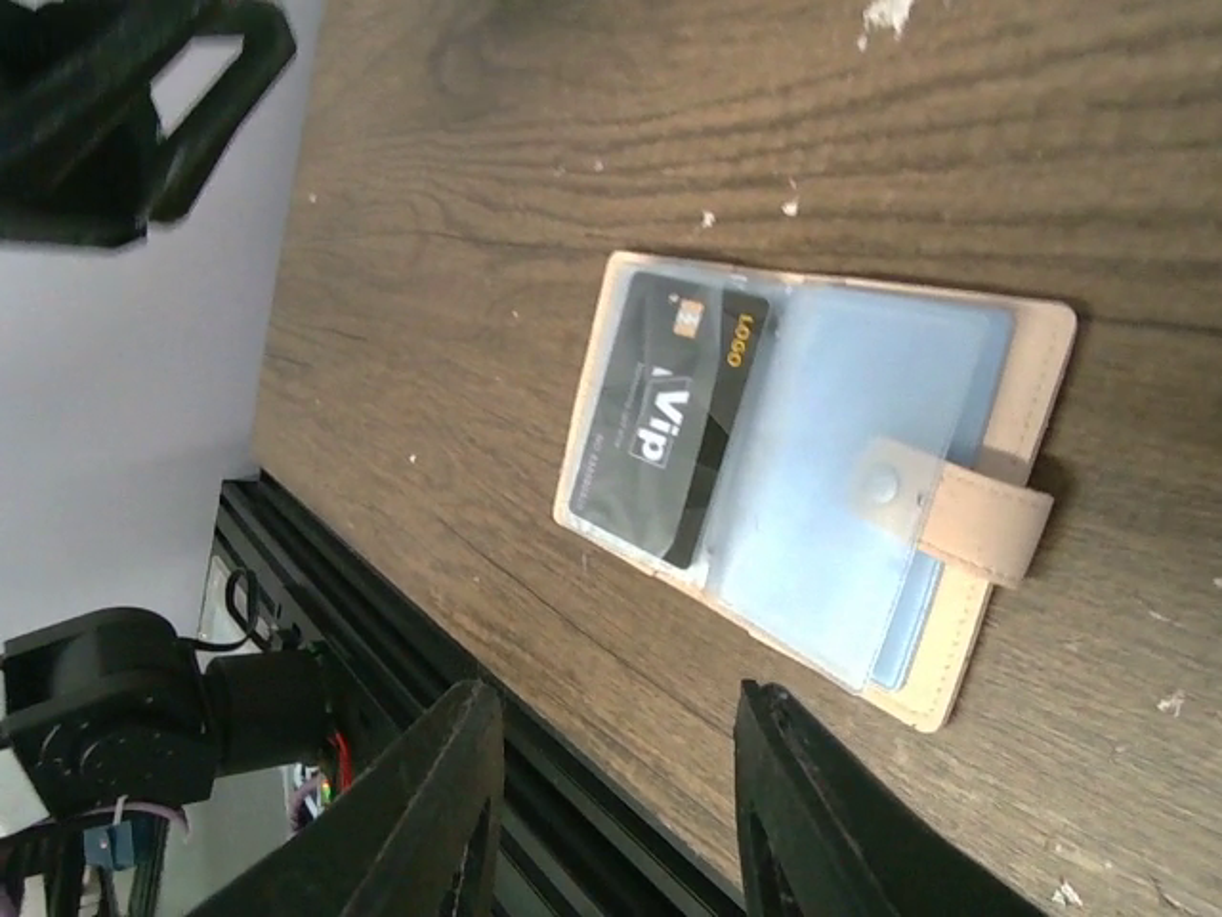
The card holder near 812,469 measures 101 millimeters across.
